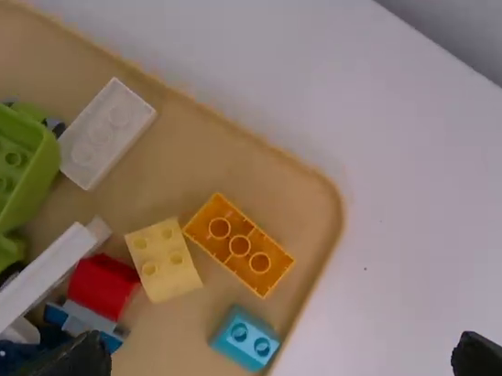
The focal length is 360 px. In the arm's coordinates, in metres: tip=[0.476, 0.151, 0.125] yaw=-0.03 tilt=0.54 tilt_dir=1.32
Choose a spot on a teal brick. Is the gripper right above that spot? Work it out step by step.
Teal brick: at (246, 338)
Where the gripper would land: (250, 294)
Gap right in the image: about -0.002 m
Gap up in the image: about -0.025 m
Image right, in the arm's axes = (cos(yaw), sin(yaw)) = (cos(-0.03), sin(-0.03)) = (1.000, -0.030)
Image up, in the arm's axes = (-sin(yaw), cos(yaw)) = (0.030, 1.000)
Move = gap right * image right + gap up * image up = -0.002 * (1.000, -0.030) + (-0.025) * (0.030, 1.000) = (-0.003, -0.025) m
New position = tip + move = (0.476, 0.151) + (-0.003, -0.025) = (0.473, 0.126) m
Distance to move = sqrt((-0.003)^2 + (-0.025)^2) = 0.025 m
Lined up (within 0.02 m)? 0.025 >= 0.02, so no
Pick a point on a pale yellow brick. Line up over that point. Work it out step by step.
Pale yellow brick: at (164, 260)
Where the gripper would land: (250, 294)
Gap right in the image: about -0.052 m
Gap up in the image: about 0.021 m
Image right, in the arm's axes = (cos(yaw), sin(yaw)) = (cos(-0.03), sin(-0.03)) = (1.000, -0.030)
Image up, in the arm's axes = (-sin(yaw), cos(yaw)) = (0.030, 1.000)
Move = gap right * image right + gap up * image up = -0.052 * (1.000, -0.030) + 0.021 * (0.030, 1.000) = (-0.051, 0.023) m
New position = tip + move = (0.476, 0.151) + (-0.051, 0.023) = (0.425, 0.174) m
Distance to move = sqrt((-0.051)^2 + 0.023^2) = 0.056 m
Lined up before the move (within 0.02 m)? 0.056 >= 0.02, so no
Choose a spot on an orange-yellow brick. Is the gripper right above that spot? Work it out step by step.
Orange-yellow brick: at (239, 246)
Where the gripper would land: (250, 294)
Gap right in the image: about -0.007 m
Gap up in the image: about 0.030 m
Image right, in the arm's axes = (cos(yaw), sin(yaw)) = (cos(-0.03), sin(-0.03)) = (1.000, -0.030)
Image up, in the arm's axes = (-sin(yaw), cos(yaw)) = (0.030, 1.000)
Move = gap right * image right + gap up * image up = -0.007 * (1.000, -0.030) + 0.030 * (0.030, 1.000) = (-0.006, 0.030) m
New position = tip + move = (0.476, 0.151) + (-0.006, 0.030) = (0.470, 0.181) m
Distance to move = sqrt((-0.006)^2 + 0.030^2) = 0.031 m
Lined up (within 0.02 m)? 0.031 >= 0.02, so no
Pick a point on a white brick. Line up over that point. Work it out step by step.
White brick: at (106, 134)
Where the gripper would land: (250, 294)
Gap right in the image: about -0.089 m
Gap up in the image: about 0.097 m
Image right, in the arm's axes = (cos(yaw), sin(yaw)) = (cos(-0.03), sin(-0.03)) = (1.000, -0.030)
Image up, in the arm's axes = (-sin(yaw), cos(yaw)) = (0.030, 1.000)
Move = gap right * image right + gap up * image up = -0.089 * (1.000, -0.030) + 0.097 * (0.030, 1.000) = (-0.086, 0.100) m
New position = tip + move = (0.476, 0.151) + (-0.086, 0.100) = (0.390, 0.251) m
Distance to move = sqrt((-0.086)^2 + 0.100^2) = 0.132 m
Lined up before the move (within 0.02 m)? 0.132 >= 0.02, so no
